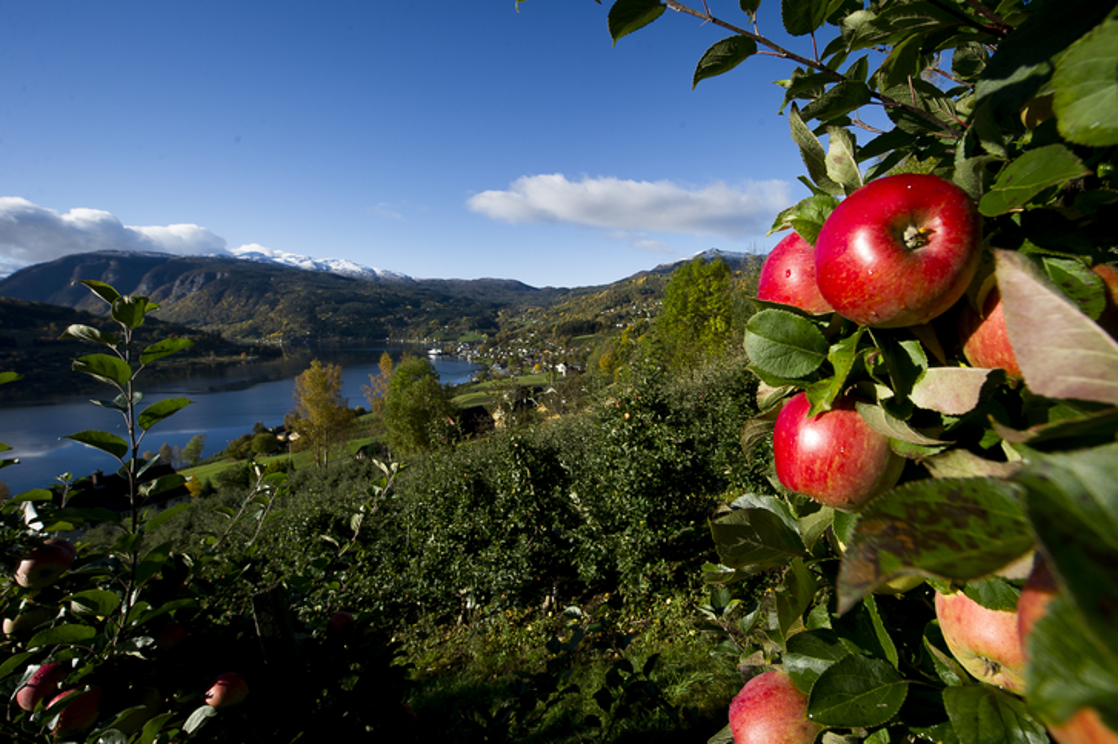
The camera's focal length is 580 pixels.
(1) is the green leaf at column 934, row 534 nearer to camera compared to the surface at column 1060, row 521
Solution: No.
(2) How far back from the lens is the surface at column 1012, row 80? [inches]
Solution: Roughly 14.1 in.
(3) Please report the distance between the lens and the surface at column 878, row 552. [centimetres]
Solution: Roughly 24.1 cm.
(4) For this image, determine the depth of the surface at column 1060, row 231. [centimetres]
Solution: Roughly 36.3 cm.
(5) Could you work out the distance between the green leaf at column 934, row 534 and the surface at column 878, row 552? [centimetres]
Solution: Roughly 2.8 cm.
